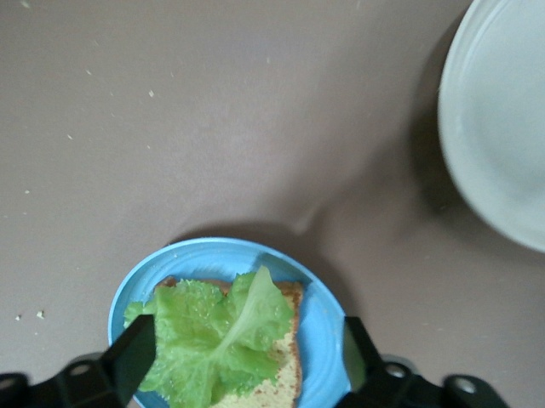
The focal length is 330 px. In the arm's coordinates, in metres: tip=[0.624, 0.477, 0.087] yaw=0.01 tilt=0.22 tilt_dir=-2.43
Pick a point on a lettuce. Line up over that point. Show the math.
Lettuce: at (216, 337)
Where the gripper would land: (275, 262)
Offset right in the image ~ -0.039 m
Offset up in the image ~ -0.050 m
Image right, in the arm's axes = (cos(yaw), sin(yaw)) = (cos(0.01), sin(0.01)) = (1.000, 0.010)
Image up, in the arm's axes = (-sin(yaw), cos(yaw)) = (-0.010, 1.000)
Move = offset right * image right + offset up * image up = -0.039 * (1.000, 0.010) + (-0.050) * (-0.010, 1.000) = (-0.038, -0.050) m
Target = tip + move = (0.624, 0.477) + (-0.038, -0.050) = (0.586, 0.427) m
Distance to move = sqrt((-0.038)**2 + (-0.050)**2) = 0.063 m
Already lined up (within 0.02 m)? 0.063 >= 0.02, so no
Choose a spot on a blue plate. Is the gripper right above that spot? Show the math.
Blue plate: at (215, 258)
Where the gripper would land: (275, 262)
Offset right in the image ~ -0.048 m
Offset up in the image ~ -0.003 m
Image right, in the arm's axes = (cos(yaw), sin(yaw)) = (cos(0.01), sin(0.01)) = (1.000, 0.010)
Image up, in the arm's axes = (-sin(yaw), cos(yaw)) = (-0.010, 1.000)
Move = offset right * image right + offset up * image up = -0.048 * (1.000, 0.010) + (-0.003) * (-0.010, 1.000) = (-0.048, -0.003) m
Target = tip + move = (0.624, 0.477) + (-0.048, -0.003) = (0.576, 0.474) m
Distance to move = sqrt((-0.048)**2 + (-0.003)**2) = 0.048 m
Lined up (within 0.02 m)? 0.048 >= 0.02, so no
